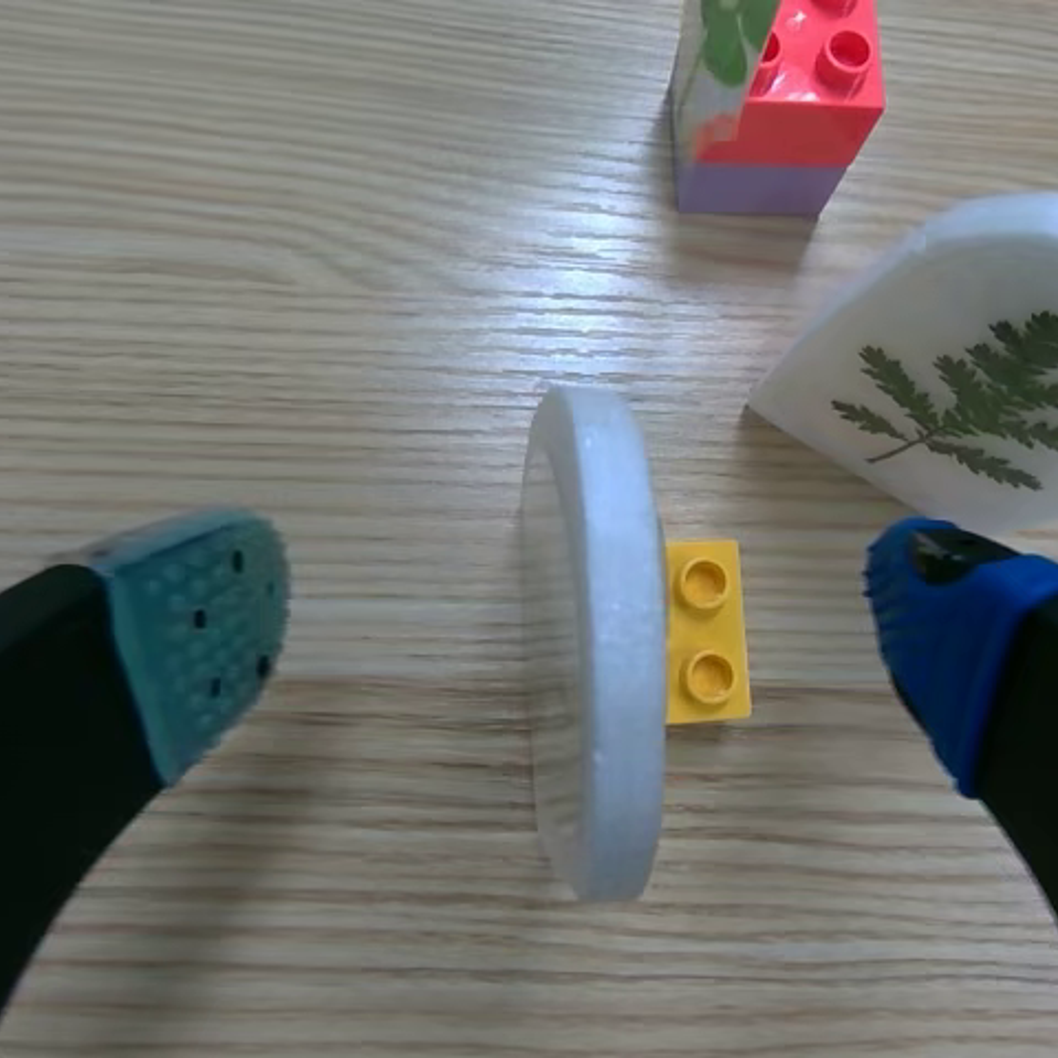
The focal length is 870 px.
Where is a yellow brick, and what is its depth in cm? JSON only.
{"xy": [704, 631], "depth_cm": 15.6}
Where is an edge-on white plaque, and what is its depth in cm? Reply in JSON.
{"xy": [594, 664], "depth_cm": 9.0}
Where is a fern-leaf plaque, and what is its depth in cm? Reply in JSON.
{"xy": [1019, 386], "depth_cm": 12.7}
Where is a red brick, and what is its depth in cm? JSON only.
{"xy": [787, 100], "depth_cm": 15.5}
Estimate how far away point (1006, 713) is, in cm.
9.7
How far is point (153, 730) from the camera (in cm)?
9.7
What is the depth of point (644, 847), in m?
0.095
